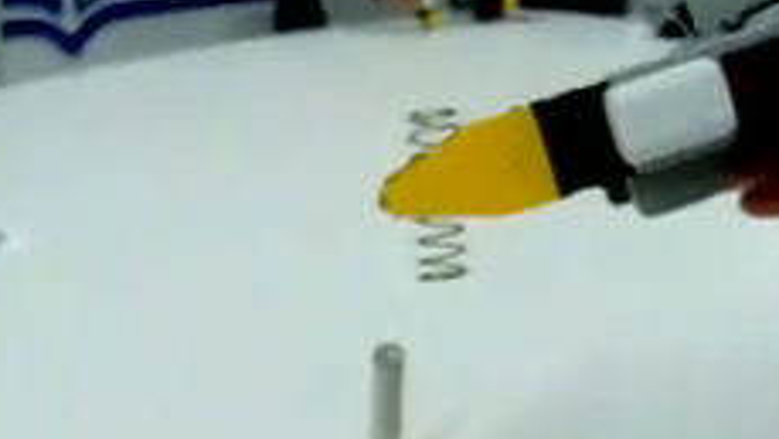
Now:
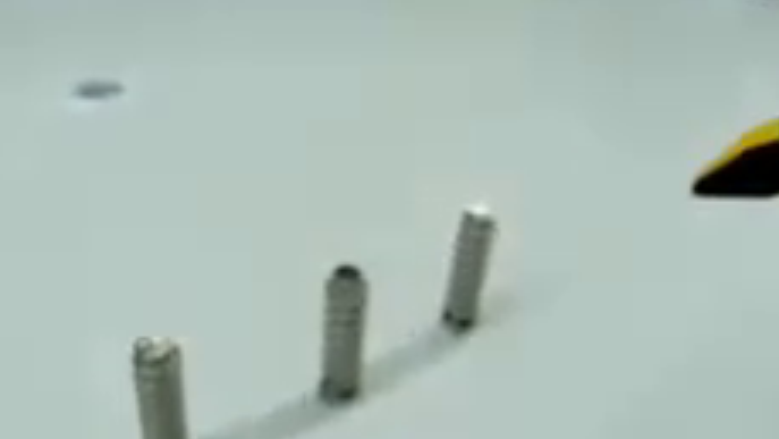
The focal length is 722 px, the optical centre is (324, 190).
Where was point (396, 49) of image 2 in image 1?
[298, 162]
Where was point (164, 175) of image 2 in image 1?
[50, 336]
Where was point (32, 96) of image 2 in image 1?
out of view
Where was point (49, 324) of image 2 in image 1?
out of view
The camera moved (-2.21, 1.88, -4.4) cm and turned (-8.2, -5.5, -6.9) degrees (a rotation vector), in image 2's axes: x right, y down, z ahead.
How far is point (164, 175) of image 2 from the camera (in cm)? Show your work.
In image 1: (50, 336)
Lens distortion: too large to triangulate
Depth ≈ 43.9 cm
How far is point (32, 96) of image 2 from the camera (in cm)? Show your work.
In image 1: out of view, so can't triangulate
Depth ≈ 54.3 cm
